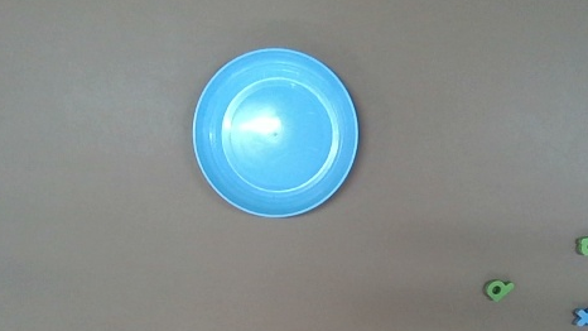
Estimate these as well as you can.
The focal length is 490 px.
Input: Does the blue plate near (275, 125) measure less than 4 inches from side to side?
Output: no
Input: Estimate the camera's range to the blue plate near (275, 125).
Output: 60.3 centimeters
